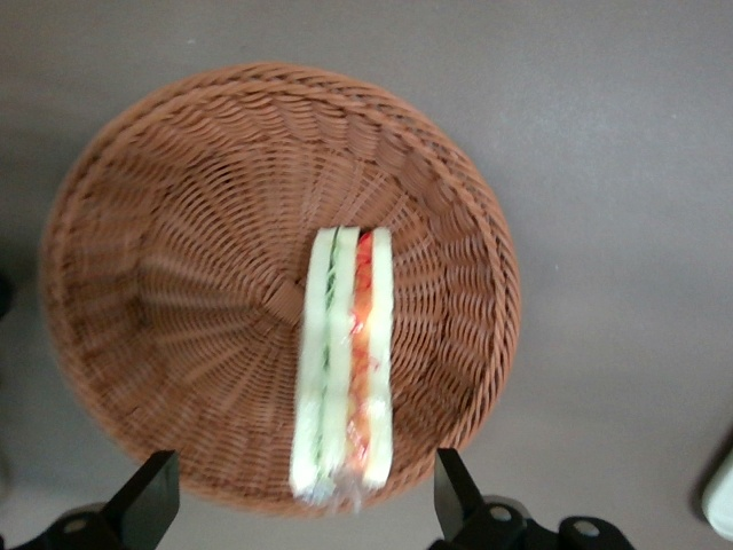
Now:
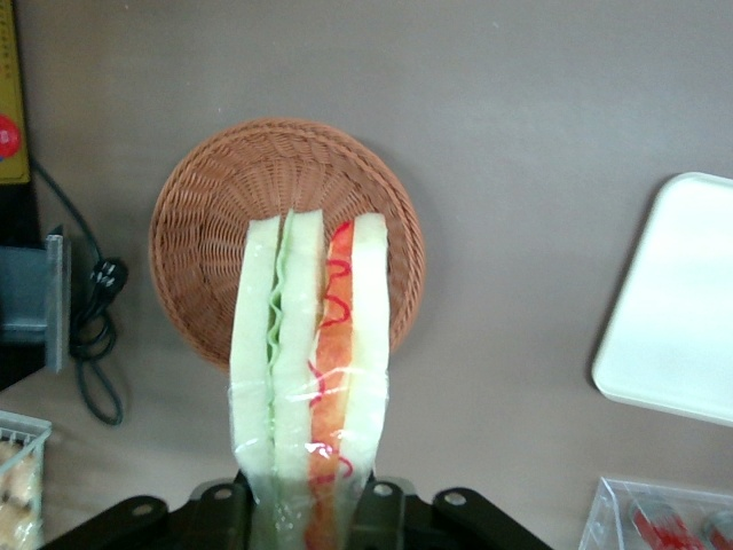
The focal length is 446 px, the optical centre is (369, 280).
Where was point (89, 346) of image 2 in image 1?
out of view
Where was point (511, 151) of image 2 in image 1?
[659, 176]
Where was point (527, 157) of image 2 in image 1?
[681, 188]
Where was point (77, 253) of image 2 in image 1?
out of view
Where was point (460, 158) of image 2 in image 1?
[580, 177]
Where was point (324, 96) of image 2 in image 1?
[377, 45]
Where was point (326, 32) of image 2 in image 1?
out of view
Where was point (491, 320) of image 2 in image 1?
[577, 419]
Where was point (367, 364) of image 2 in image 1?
moved
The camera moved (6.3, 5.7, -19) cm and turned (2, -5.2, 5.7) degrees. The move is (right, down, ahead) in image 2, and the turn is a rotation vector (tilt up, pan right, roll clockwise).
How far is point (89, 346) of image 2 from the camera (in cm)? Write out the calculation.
In image 1: out of view, so can't triangulate
Estimated depth ≈ 55.7 cm
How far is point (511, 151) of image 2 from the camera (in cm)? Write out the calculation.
In image 1: (659, 176)
Lens distortion: small
With the camera's turn undone = (659, 176) rotated by (-2, 5.2, -5.7) degrees = (705, 154)
Shift in x = 705 - 511 = 194 px
Pixels from centre = 705 - 369 = 336 px
Depth = (focal length · move right - pixels from centre · move ahead) / shift = (446 · 6.3 - 336 · (-19)) / 194 = (2809.8 - (-6384)) / 194 = 9193.8 / 194 = 47.4 cm
